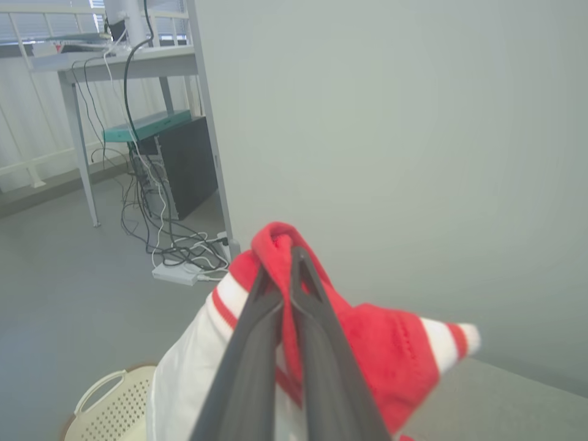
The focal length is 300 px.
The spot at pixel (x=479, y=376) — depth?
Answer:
38cm.
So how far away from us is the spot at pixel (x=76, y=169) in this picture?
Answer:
208cm.
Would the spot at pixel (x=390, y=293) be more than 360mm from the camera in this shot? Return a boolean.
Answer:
True
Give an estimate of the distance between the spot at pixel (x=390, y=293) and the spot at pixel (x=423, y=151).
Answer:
34cm.
